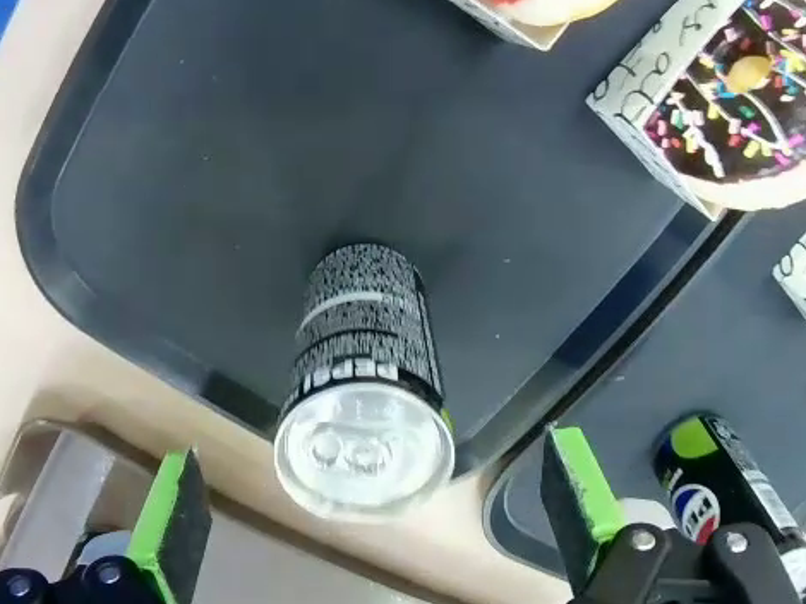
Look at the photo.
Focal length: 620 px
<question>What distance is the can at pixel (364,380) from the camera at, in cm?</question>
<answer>Its depth is about 16.1cm.</answer>
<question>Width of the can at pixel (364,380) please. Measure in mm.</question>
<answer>42mm or so.</answer>
